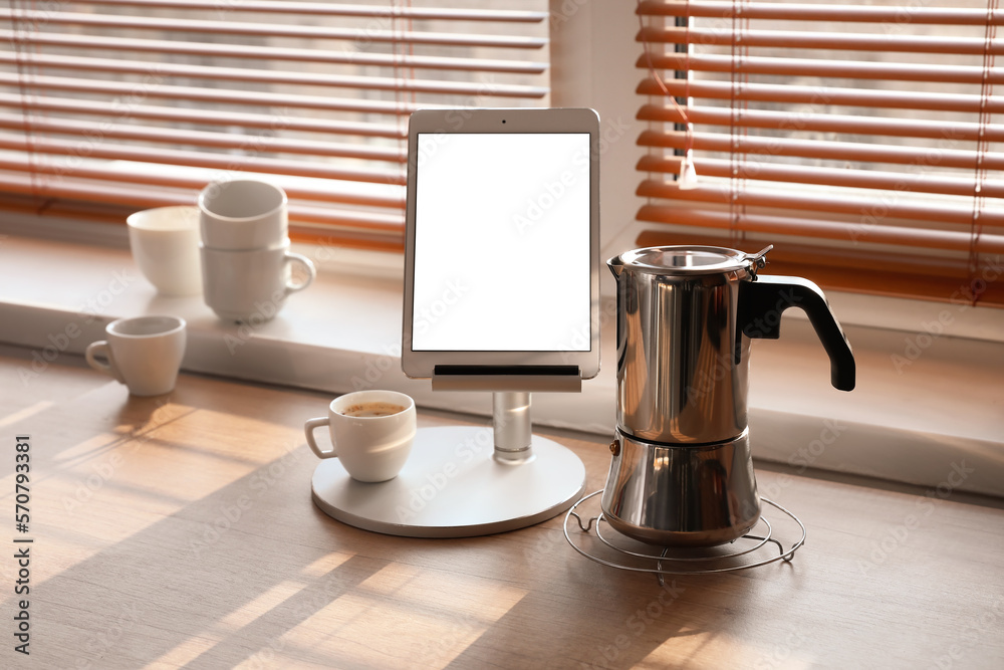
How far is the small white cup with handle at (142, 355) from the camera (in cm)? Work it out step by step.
Edges: (85, 355), (184, 355)
Actual size ≈ 12.7 cm
Size in the image = 184 − 85 = 99 px
Focal length ≈ 1030 px
Distance from the camera = focal length × actual size / size in the image = 1030 × 12.7 / 99 = 132.1 cm
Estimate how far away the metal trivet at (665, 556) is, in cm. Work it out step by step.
Edges: (561, 525), (806, 539)
Actual size ≈ 22.6 cm
Size in the image = √((806 − 561)² + (539 − 525)²) = 245 px
Distance from the camera = focal length × actual size / size in the image = 1030 × 22.6 / 245 = 95.0 cm
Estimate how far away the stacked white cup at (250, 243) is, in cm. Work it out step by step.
Edges: (253, 179), (253, 324)
Actual size ≈ 20.2 cm
Size in the image = 324 − 179 = 145 px
Distance from the camera = focal length × actual size / size in the image = 1030 × 20.2 / 145 = 143.5 cm
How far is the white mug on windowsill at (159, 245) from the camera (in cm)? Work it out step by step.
Edges: (165, 206), (165, 294)
Actual size ≈ 13.4 cm
Size in the image = 294 − 206 = 88 px
Distance from the camera = focal length × actual size / size in the image = 1030 × 13.4 / 88 = 156.8 cm
